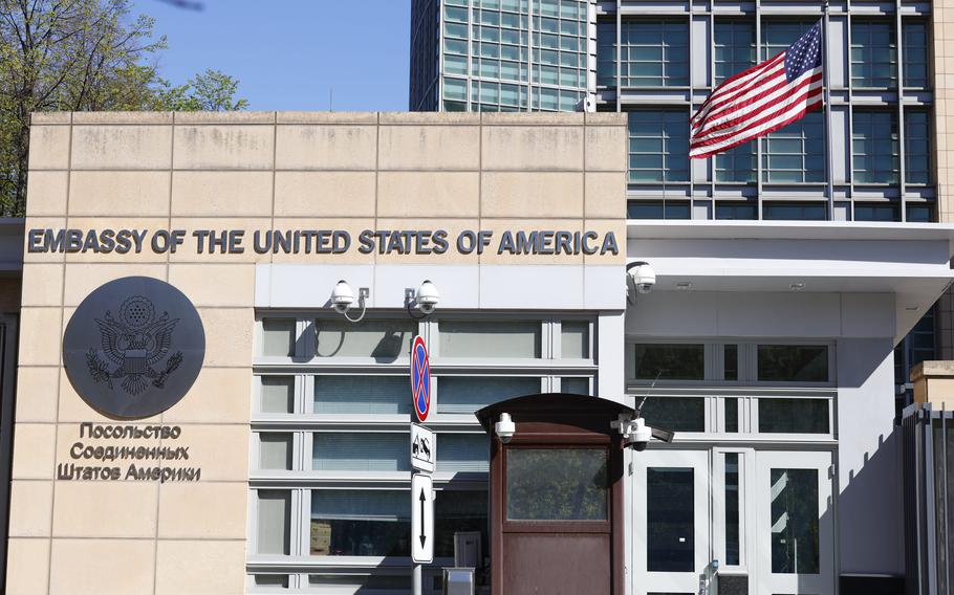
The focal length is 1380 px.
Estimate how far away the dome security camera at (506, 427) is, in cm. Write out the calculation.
Edge pixels: (505, 412), (505, 443)
Physical size ~ 34.9 cm
Size in the image = 443 - 412 = 31 px
Depth = focal length * physical size / size in the image = 1380 * 34.9 / 31 = 1553.6 cm
